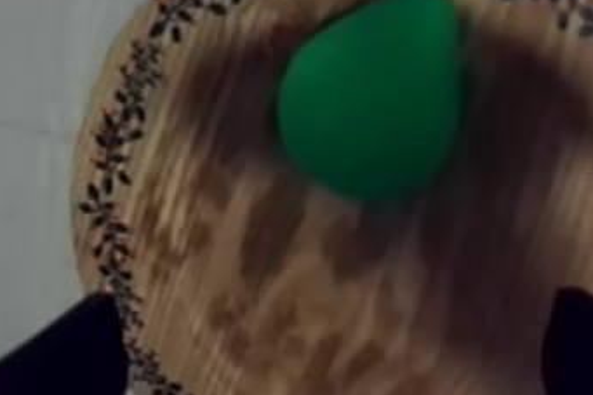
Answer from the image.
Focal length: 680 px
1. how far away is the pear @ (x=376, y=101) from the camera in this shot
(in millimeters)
233 millimeters.
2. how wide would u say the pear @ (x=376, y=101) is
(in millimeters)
68 millimeters.
